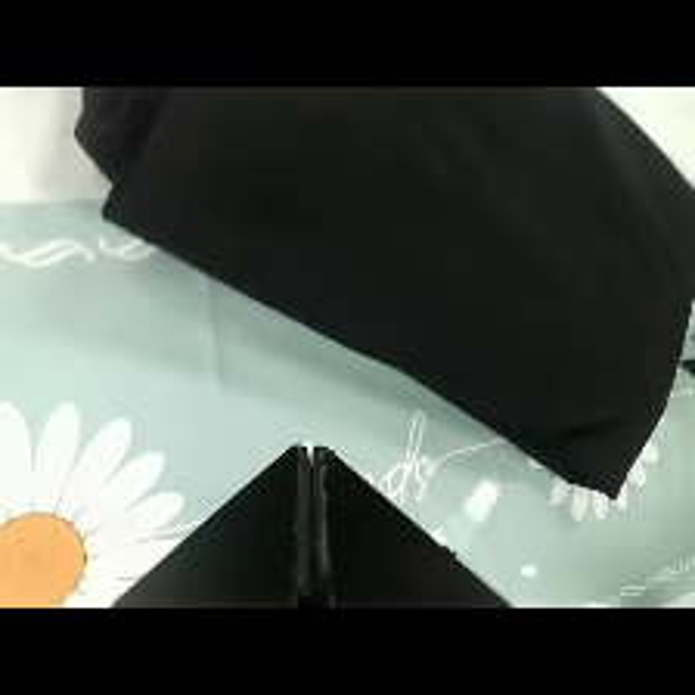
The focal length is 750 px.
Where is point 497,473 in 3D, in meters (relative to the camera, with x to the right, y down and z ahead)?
(0.091, 0.059, 0.389)

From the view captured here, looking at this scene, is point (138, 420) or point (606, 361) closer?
point (138, 420)

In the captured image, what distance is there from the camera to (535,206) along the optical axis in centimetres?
38.4

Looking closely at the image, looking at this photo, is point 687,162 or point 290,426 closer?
point 290,426

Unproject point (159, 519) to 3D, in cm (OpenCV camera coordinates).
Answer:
(-6.5, 6.4, 29.7)

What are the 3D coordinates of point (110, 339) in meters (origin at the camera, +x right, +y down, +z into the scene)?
(-0.082, -0.008, 0.287)

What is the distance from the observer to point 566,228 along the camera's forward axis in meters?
0.396

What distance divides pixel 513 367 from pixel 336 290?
0.111 metres

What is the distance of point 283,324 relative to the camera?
325 mm

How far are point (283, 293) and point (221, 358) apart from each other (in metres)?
0.039

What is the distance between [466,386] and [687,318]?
6.71 inches

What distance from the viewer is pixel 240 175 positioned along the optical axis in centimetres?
30.4

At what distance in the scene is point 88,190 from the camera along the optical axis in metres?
0.283

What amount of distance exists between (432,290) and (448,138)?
0.239ft

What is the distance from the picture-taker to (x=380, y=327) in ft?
1.128

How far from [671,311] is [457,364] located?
16.2 cm

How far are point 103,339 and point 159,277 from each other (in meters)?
0.033

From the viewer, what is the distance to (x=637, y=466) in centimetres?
44.7

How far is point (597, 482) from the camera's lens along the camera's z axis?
0.417 metres

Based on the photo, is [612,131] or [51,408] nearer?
[51,408]

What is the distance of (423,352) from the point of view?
35.7 cm
